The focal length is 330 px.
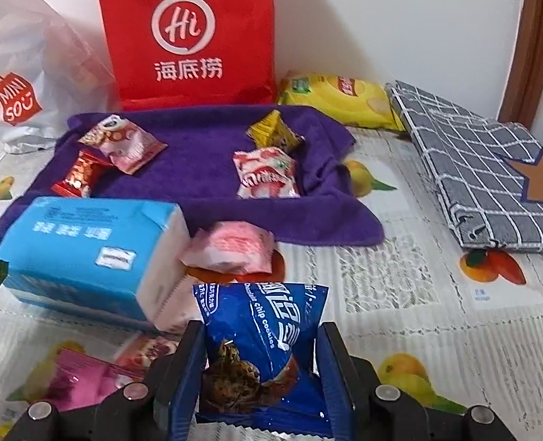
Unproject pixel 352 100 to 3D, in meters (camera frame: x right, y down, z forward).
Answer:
(0.118, -0.175, 0.443)

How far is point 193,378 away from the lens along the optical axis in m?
0.086

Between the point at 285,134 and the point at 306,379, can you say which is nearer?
the point at 306,379

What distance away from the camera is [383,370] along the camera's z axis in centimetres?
19.5

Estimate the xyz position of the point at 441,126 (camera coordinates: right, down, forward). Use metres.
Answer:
(0.251, -0.143, 0.425)

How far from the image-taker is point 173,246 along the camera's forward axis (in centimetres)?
23.2

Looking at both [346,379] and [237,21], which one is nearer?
[346,379]

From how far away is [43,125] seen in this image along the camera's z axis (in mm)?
405

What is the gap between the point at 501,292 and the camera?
0.237 m

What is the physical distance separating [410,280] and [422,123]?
0.730 ft

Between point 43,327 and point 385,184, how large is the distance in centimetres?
36.8

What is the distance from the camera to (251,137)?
38.4cm

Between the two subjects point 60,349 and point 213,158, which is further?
point 213,158

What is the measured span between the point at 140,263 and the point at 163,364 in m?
0.119

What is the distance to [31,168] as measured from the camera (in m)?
0.394

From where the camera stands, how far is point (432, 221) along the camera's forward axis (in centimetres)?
30.3

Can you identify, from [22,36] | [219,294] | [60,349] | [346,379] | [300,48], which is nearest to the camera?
[346,379]

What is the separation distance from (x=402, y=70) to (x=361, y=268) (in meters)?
0.416

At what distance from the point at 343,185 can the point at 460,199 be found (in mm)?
122

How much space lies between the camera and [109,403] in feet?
0.211

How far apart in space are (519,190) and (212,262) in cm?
37.9

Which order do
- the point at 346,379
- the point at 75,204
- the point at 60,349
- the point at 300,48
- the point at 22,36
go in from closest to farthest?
the point at 346,379 < the point at 60,349 < the point at 75,204 < the point at 22,36 < the point at 300,48

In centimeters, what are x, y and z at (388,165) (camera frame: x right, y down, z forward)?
(14.3, -6.9, 37.9)
